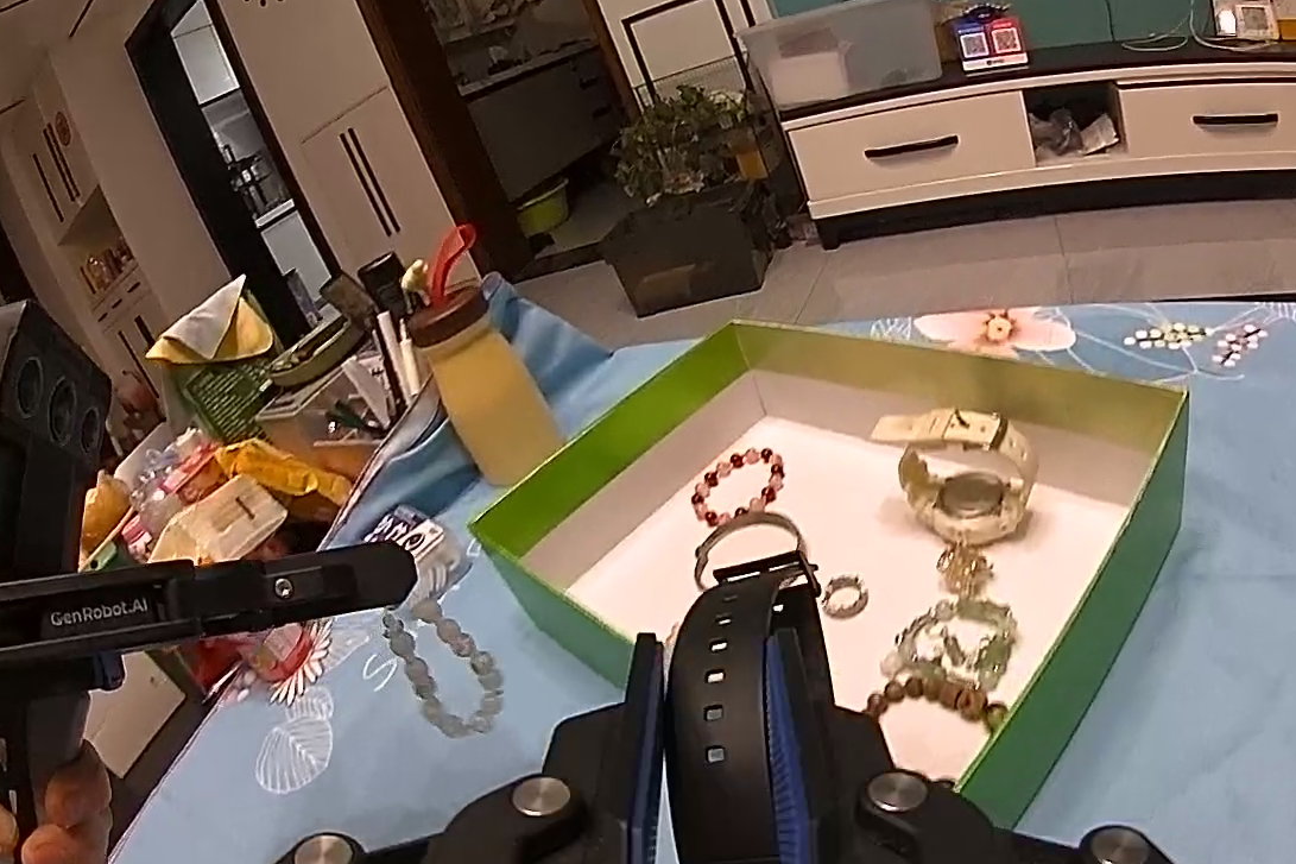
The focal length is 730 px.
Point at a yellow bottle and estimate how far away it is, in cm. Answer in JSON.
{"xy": [497, 410], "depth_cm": 49.8}
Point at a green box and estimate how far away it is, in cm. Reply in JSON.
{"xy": [1111, 442], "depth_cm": 29.1}
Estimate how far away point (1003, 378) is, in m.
0.32
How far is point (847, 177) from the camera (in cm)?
171.7
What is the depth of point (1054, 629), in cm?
27.4
